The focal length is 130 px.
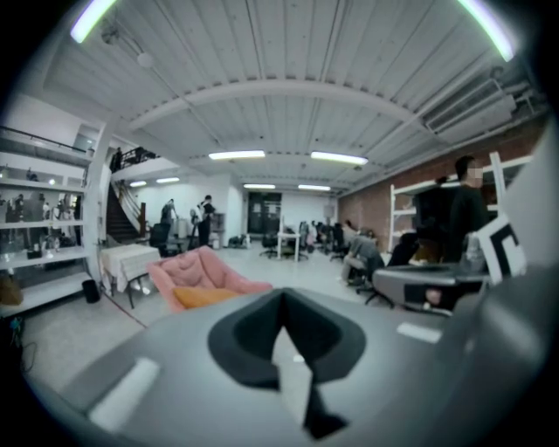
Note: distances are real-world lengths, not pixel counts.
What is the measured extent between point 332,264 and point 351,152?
2.91 meters

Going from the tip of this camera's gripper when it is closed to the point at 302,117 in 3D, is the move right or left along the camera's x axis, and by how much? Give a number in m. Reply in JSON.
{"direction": "right", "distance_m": 0.357}

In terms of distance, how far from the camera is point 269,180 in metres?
5.06

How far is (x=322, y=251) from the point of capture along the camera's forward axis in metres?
4.67

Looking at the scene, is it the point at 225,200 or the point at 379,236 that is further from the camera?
the point at 225,200

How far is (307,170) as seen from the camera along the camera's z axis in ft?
13.79

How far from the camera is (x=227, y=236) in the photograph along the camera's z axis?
4.43 meters

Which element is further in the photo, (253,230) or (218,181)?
(253,230)

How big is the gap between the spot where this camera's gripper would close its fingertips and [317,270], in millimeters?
3093

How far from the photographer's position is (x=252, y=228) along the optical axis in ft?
17.02

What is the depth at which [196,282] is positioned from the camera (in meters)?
0.81

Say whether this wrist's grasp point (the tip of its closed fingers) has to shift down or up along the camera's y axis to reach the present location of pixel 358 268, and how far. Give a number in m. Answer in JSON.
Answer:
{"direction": "down", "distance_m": 0.687}

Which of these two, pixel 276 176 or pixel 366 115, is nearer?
pixel 366 115

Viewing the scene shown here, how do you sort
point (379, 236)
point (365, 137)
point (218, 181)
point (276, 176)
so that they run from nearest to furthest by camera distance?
point (365, 137), point (379, 236), point (218, 181), point (276, 176)

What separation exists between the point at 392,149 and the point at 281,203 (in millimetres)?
3959

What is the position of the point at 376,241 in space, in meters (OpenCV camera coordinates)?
(2.853, 0.504, 3.383)

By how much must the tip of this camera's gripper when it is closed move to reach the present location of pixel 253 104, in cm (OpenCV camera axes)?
(-41.0, -186.2, 144.0)

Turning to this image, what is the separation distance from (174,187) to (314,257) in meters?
5.69

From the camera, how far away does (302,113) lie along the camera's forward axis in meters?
1.71

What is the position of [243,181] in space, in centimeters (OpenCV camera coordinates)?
(-149.9, -174.6, 504.5)

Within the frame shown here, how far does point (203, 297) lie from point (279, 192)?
492.9cm

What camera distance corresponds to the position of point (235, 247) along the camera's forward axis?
177.12 inches

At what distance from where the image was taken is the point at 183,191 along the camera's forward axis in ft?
13.86

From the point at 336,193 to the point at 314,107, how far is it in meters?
4.17

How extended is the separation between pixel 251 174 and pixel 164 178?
11.359 ft

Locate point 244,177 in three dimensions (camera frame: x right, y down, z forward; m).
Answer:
(-1.431, -1.890, 5.041)

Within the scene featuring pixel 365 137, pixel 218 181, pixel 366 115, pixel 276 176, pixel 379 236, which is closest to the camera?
pixel 366 115
